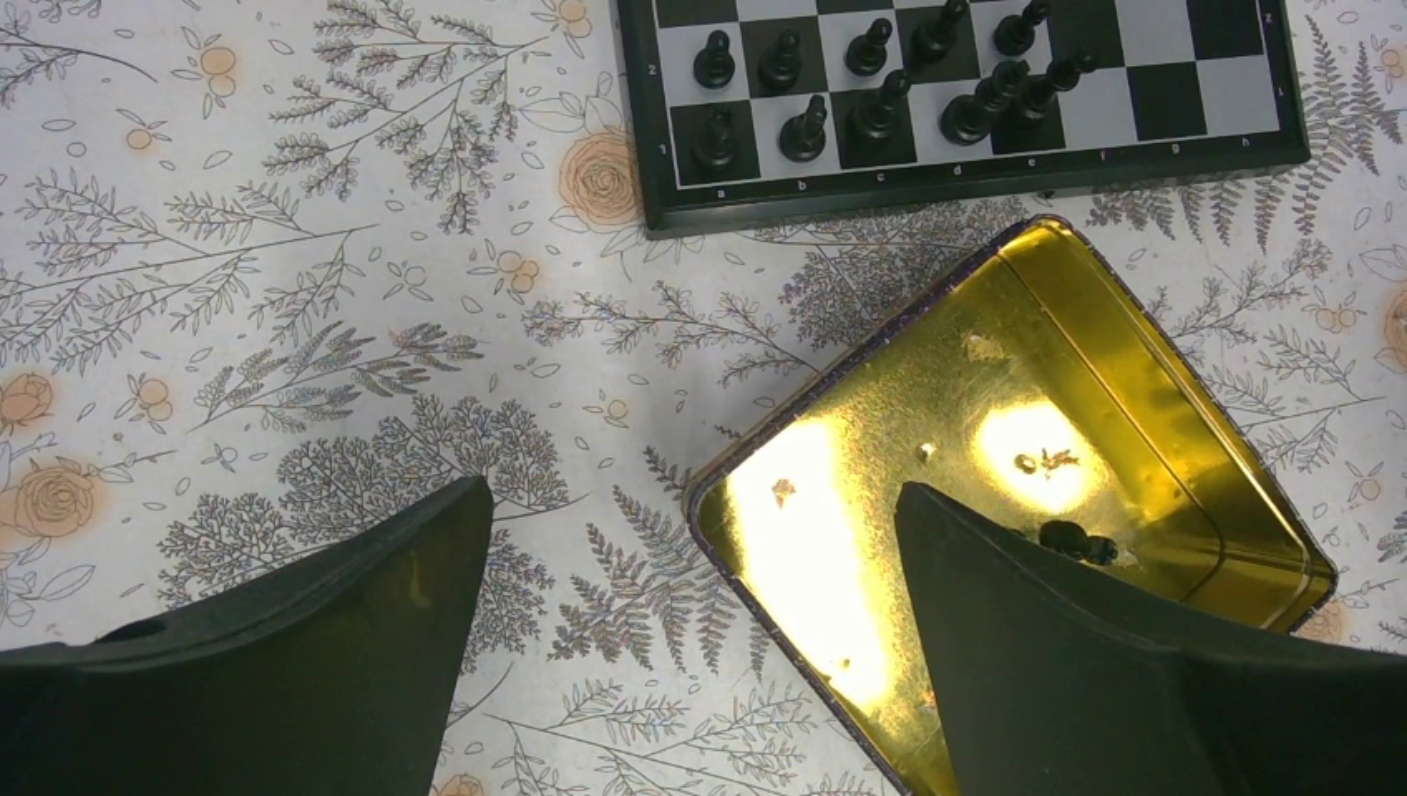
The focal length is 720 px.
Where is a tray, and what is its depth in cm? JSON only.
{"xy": [1017, 397], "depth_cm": 29.4}
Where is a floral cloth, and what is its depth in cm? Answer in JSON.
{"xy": [349, 305], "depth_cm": 27.5}
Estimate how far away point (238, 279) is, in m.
0.27
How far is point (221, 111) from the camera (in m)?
0.28
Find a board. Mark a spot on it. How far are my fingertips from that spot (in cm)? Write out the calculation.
Where the fingertips would meet: pixel (696, 495), depth ~ 14.9 cm
Board: pixel (1185, 106), depth ~ 29.3 cm
Ahead = object depth - fingertip depth = 29.3 - 14.9 = 14.4 cm
Right of the fingertips ~ 20.1 cm
Down from the fingertips ~ -14.3 cm
Distance = sqrt(ahead**2 + right**2 + down**2) = sqrt(14.4**2 + 20.1**2 + (-14.3)**2) = 28.6 cm
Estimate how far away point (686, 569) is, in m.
0.28
